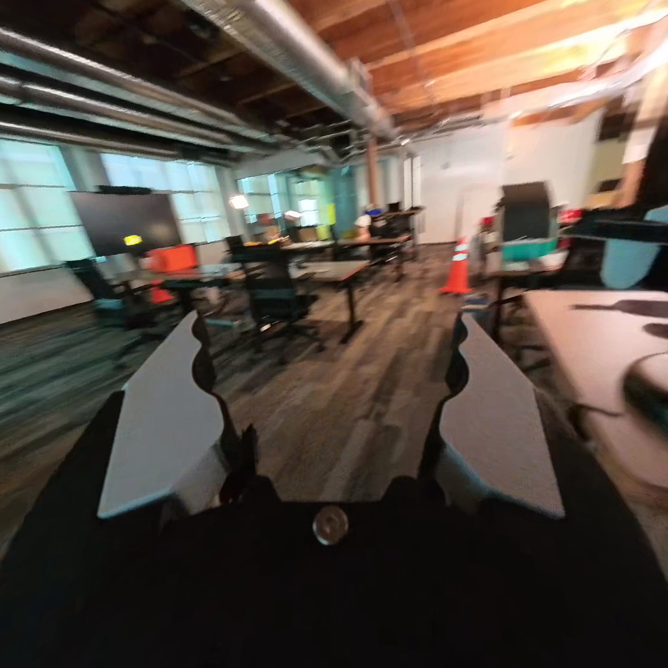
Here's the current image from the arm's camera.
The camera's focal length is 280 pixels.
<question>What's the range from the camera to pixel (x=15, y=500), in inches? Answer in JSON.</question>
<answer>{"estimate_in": 54.4}</answer>
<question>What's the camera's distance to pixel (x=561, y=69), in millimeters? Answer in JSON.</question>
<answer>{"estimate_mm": 4871}</answer>
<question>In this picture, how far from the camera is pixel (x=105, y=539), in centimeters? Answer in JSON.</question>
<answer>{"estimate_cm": 5.1}</answer>
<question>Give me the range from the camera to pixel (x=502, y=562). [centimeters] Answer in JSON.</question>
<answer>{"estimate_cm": 4.6}</answer>
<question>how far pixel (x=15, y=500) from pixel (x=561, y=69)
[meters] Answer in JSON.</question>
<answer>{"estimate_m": 8.493}</answer>
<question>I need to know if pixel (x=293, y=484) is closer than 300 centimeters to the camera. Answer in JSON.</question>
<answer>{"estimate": true}</answer>
